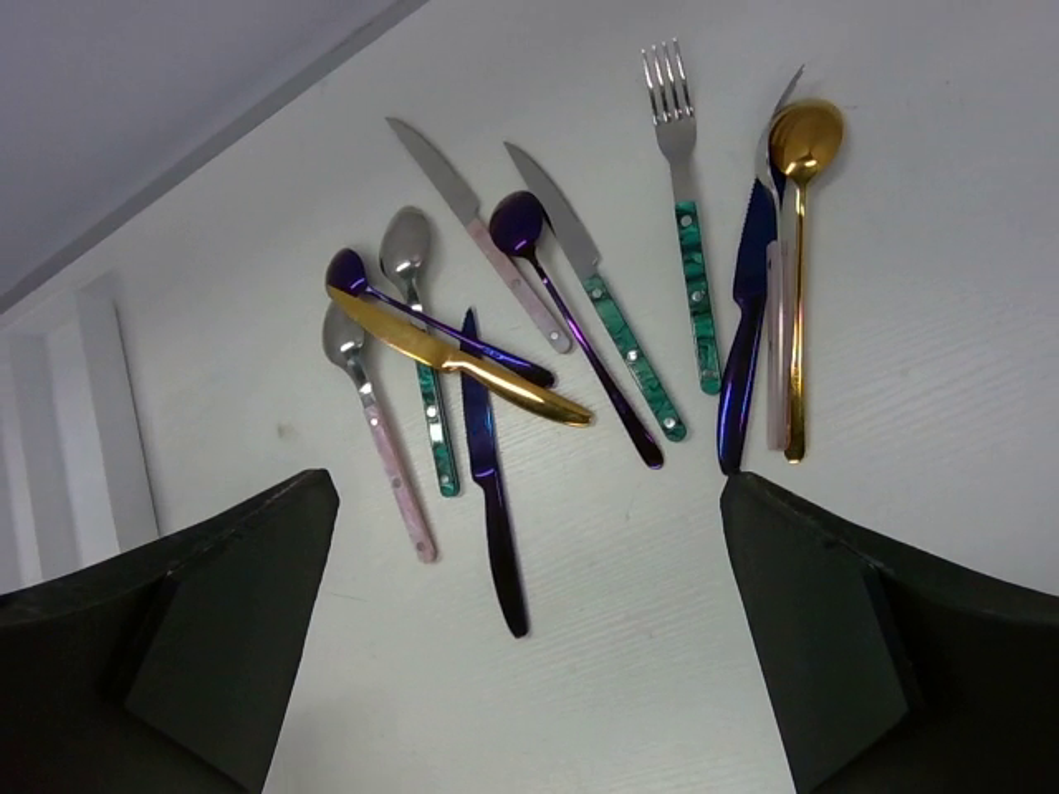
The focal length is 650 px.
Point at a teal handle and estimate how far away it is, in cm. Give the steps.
Position in the image: (652, 389)
Endpoints: (590, 276), (679, 438)
Span in the image = √((679 − 590)² + (438 − 276)²) = 185 px
True span ≈ 11.4 cm
Depth = focal length × true span / span in the image = 650 × 11.4 / 185 = 40.1 cm
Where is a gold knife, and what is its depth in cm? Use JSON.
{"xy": [381, 323], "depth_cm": 45.2}
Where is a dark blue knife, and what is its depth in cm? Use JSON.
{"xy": [475, 396], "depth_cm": 43.1}
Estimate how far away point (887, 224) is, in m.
0.348
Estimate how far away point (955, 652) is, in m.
0.066
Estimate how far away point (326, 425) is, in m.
0.481
